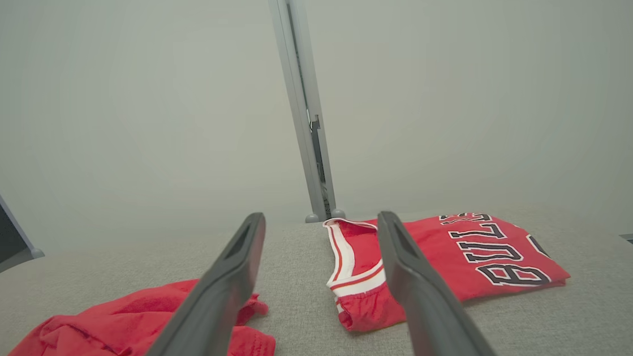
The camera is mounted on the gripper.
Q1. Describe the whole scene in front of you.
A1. Two pieces of red fabric lie on a light grey surface, one crumpled at the lower left and the other, with white trim and black-and-white lettering, on the right. A metallic post stands behind them against a plain pale background. Your two grey gripper fingers reach in from the bottom of the view.

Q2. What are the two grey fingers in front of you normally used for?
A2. Gripping and picking things up

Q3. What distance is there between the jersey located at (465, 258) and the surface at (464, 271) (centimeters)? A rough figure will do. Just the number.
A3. 2

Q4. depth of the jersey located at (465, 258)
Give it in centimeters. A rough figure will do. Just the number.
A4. 29

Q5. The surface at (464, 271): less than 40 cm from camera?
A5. Yes

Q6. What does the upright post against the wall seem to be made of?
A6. Metal, probably aluminum

